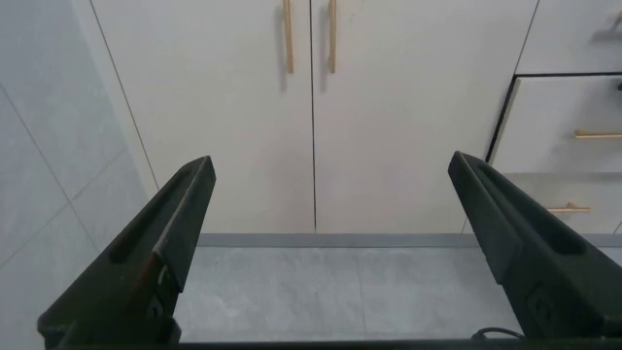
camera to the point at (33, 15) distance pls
0.510m

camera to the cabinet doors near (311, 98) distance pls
0.687m

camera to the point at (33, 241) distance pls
0.510m

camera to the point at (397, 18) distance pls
0.588m

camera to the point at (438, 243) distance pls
1.004m

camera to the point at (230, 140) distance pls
0.754m

